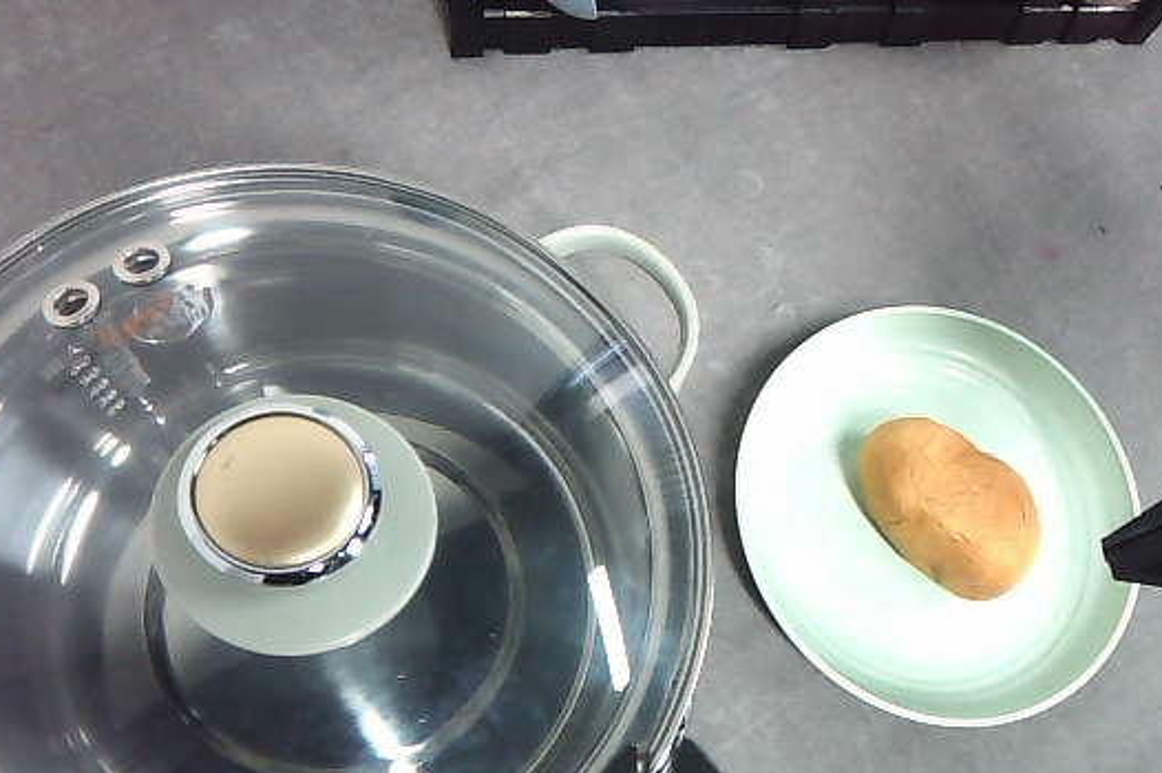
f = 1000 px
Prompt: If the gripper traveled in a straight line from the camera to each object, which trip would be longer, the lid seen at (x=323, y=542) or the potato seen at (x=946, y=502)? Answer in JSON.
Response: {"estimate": "the potato"}

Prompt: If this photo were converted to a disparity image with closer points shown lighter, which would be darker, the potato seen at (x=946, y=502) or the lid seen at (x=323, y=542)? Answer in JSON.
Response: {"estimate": "the potato"}

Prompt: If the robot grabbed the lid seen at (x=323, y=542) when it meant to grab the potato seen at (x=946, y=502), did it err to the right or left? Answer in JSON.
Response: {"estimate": "left"}

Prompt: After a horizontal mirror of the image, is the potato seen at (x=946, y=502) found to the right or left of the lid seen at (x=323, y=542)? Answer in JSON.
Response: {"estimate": "left"}

